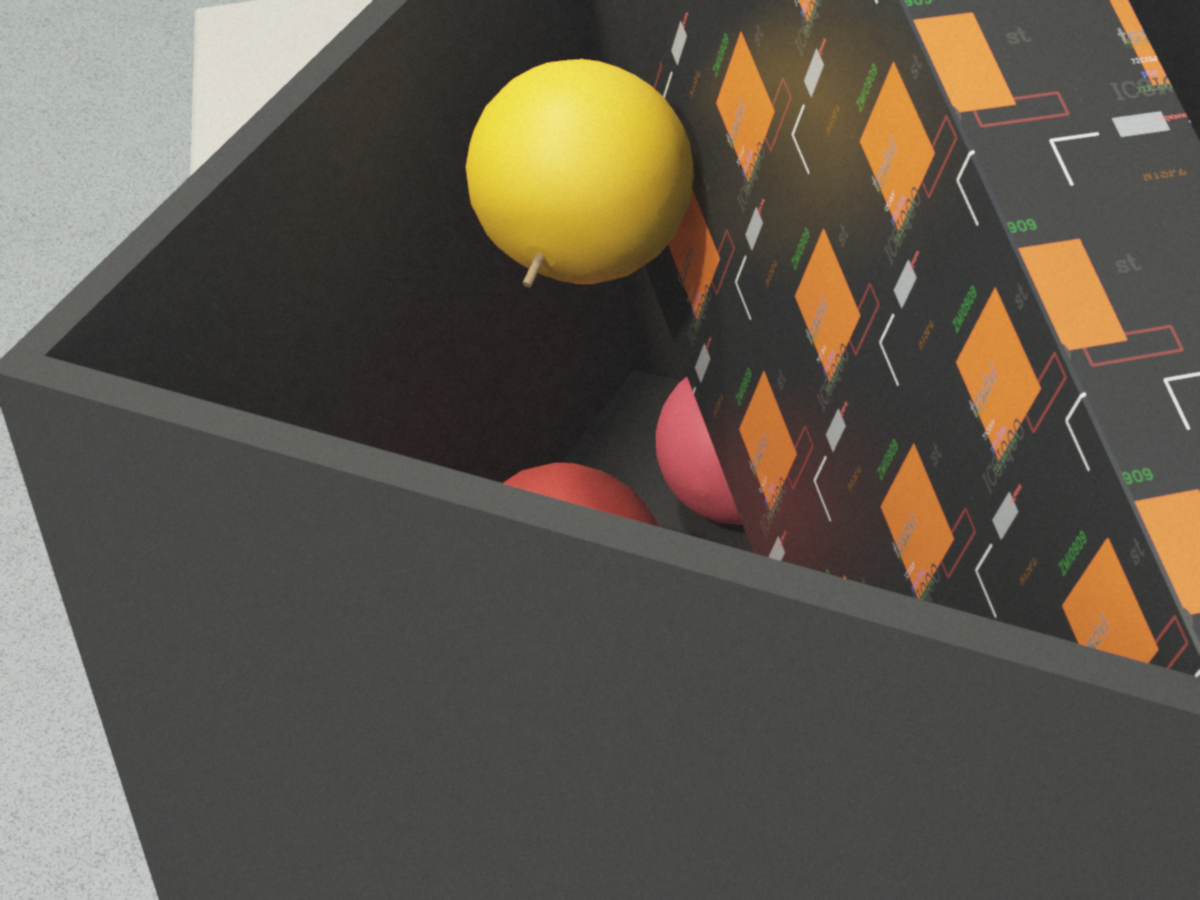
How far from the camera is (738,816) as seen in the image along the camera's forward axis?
25.85 inches

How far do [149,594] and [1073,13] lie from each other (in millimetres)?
281

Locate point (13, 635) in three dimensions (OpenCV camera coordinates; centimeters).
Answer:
(-46.6, 14.8, 216.8)

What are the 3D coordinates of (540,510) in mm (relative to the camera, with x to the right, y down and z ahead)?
(-14, 14, 628)

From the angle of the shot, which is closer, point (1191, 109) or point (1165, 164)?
point (1165, 164)

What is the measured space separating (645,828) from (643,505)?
7.91 inches

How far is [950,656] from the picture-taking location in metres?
0.58

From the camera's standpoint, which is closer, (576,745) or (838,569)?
(576,745)

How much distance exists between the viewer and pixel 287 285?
788 mm

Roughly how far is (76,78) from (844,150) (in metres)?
2.21

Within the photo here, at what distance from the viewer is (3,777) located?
6.722 feet

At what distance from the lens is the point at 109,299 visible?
2.338 feet

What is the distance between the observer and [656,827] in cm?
67.6

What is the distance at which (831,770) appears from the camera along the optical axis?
2.061 feet

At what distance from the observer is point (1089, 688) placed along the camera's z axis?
1.868ft

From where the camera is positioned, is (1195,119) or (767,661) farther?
(1195,119)

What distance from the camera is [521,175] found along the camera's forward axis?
763 mm

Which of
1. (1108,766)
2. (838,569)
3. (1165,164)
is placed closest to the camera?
(1108,766)

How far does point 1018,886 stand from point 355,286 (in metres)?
0.30

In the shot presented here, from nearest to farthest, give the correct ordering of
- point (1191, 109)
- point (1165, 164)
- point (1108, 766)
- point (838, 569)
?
point (1108, 766), point (1165, 164), point (838, 569), point (1191, 109)

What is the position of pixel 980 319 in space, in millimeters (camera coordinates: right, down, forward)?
(89, -30, 635)

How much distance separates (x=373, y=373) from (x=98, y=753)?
1.28 metres

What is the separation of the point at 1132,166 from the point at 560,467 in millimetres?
276
